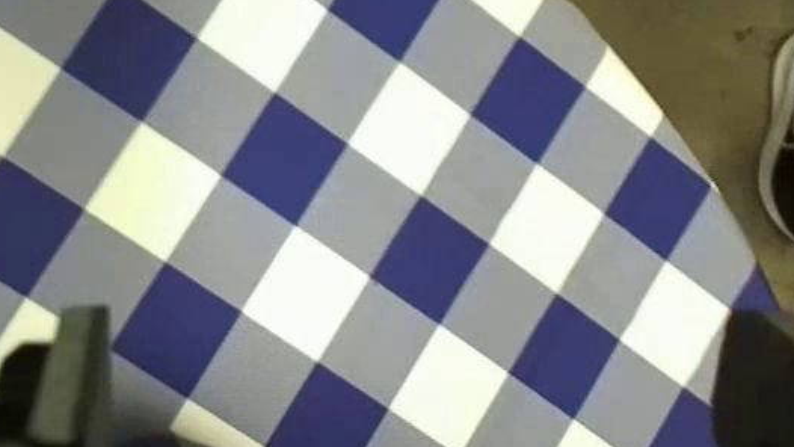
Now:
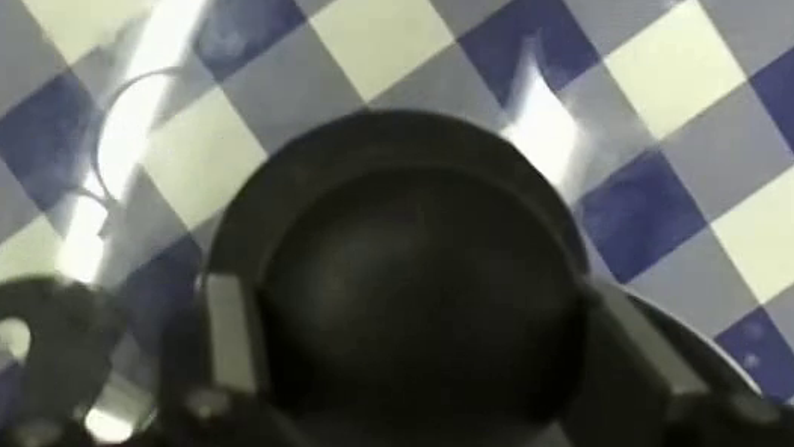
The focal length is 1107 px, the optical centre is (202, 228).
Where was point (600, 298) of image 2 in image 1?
on the gripper
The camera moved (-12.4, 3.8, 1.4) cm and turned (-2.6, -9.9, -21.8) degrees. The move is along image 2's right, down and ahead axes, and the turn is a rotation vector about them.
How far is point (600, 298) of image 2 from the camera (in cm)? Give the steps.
Same point in image 1: it moves with the camera, so can't triangulate
Depth by eye ≈ 15.6 cm
